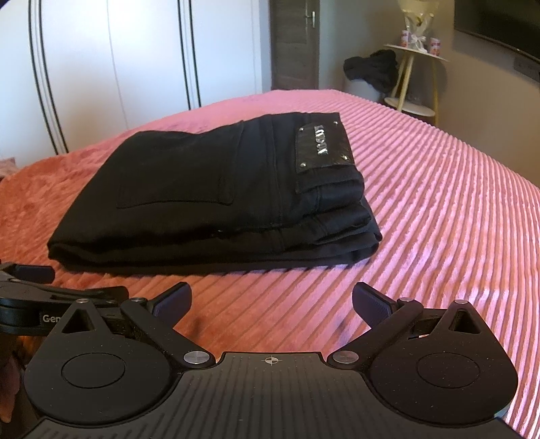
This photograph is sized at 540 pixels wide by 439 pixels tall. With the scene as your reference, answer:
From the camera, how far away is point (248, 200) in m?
0.21

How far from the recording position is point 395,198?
0.935ft

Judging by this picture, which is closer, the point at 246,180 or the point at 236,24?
the point at 246,180

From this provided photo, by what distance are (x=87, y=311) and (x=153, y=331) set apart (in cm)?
2.9

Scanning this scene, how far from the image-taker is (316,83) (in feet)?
8.05

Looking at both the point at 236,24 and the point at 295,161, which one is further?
the point at 236,24

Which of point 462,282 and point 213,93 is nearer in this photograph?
point 462,282

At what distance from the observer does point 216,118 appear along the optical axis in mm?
540

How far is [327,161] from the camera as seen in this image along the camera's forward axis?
21.7cm

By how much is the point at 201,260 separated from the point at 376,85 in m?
1.92

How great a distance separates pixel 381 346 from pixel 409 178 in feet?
1.07

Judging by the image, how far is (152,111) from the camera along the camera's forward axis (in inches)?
46.91

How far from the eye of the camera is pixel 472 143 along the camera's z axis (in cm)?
132.7

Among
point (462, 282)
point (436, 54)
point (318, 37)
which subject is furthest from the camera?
point (318, 37)

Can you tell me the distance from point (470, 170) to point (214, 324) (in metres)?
0.48

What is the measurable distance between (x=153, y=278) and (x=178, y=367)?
0.562ft

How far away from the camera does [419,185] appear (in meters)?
0.31

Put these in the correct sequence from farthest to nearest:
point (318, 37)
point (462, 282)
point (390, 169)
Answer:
point (318, 37)
point (390, 169)
point (462, 282)

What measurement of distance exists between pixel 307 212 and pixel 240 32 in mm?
1497

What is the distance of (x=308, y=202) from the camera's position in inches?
7.83

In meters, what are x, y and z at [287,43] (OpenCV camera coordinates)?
(0.167, -2.134, 2.383)

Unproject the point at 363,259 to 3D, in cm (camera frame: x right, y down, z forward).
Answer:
(8.0, 3.1, 21.4)

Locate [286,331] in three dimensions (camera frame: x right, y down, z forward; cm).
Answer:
(0.9, 7.5, 16.7)
